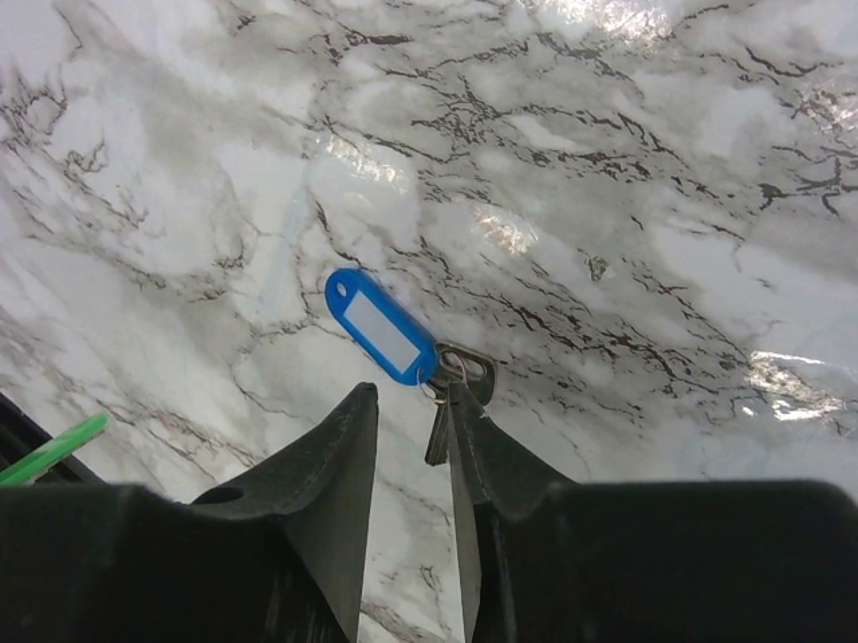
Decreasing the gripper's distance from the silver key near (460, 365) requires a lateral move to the right.
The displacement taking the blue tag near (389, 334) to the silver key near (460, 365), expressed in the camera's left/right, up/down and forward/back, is 0.9 inches right, 0.4 inches down and 0.1 inches back.
